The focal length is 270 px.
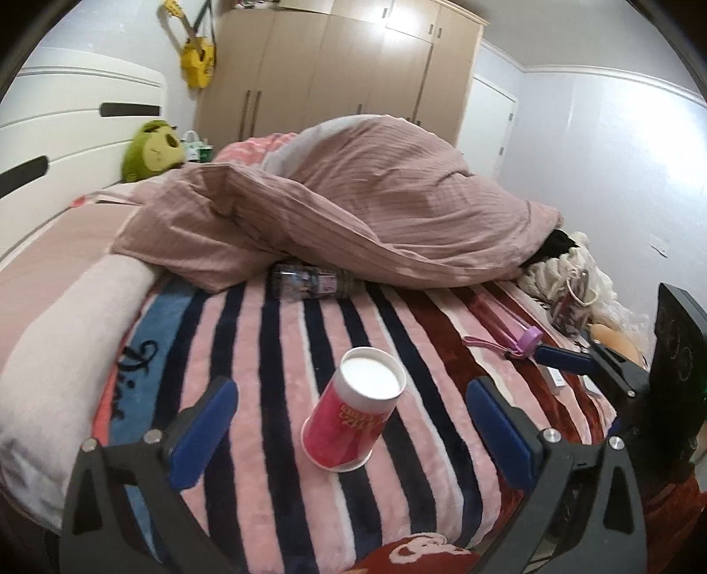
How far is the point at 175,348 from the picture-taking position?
312 mm

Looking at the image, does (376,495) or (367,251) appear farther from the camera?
(367,251)

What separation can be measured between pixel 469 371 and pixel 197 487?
412 millimetres

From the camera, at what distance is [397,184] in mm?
535

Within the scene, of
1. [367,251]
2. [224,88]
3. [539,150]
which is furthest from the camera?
[539,150]

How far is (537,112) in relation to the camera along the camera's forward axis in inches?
76.33

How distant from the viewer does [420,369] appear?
38.8 cm

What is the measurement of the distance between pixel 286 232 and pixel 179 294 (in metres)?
0.224

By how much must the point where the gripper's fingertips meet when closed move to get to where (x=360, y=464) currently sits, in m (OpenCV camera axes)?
(0.009, 0.143, 0.119)

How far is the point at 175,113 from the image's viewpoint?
114.5cm

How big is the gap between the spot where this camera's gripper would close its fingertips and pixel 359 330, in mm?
320

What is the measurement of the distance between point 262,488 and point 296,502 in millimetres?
35

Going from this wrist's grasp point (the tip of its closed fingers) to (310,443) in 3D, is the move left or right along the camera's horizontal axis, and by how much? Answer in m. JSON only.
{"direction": "left", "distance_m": 0.041}

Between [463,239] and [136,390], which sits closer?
[136,390]

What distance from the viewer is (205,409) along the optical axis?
0.083 m

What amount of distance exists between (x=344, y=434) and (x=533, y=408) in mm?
337

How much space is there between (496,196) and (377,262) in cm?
42.8

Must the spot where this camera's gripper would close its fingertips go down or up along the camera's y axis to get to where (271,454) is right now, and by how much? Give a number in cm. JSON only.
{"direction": "down", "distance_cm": 12.8}

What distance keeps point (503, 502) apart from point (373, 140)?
68.2 centimetres

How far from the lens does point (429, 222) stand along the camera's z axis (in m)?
0.537

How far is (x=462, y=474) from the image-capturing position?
25.4cm

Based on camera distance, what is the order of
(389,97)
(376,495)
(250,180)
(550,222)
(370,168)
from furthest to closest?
(389,97) → (550,222) → (370,168) → (250,180) → (376,495)

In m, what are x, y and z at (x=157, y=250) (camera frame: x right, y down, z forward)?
(-0.321, -0.078, 0.357)

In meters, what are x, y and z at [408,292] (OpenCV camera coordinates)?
(0.126, -0.012, 0.595)

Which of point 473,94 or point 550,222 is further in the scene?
point 473,94

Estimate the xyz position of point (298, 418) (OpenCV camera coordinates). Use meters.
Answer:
(-0.062, 0.139, 0.284)

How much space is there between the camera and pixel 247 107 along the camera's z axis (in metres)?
1.556
